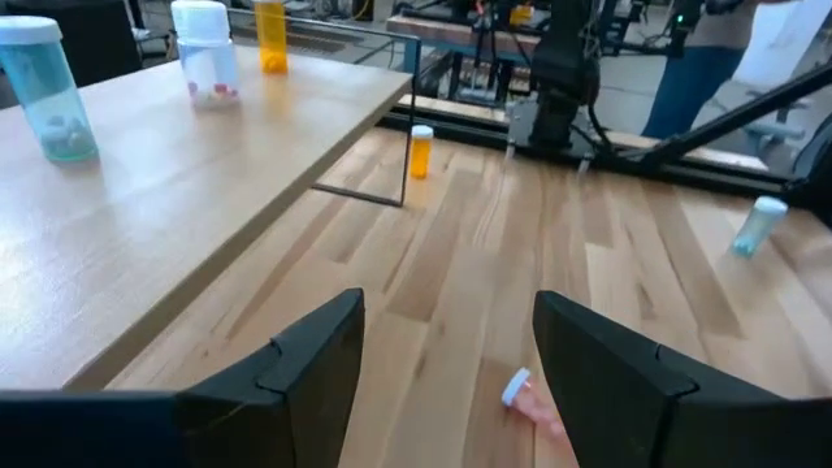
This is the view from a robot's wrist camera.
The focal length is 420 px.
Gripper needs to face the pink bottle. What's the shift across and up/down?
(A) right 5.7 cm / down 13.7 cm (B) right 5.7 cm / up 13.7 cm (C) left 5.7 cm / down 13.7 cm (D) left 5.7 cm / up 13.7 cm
A
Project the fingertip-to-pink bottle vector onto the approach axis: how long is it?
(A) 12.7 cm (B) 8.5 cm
A
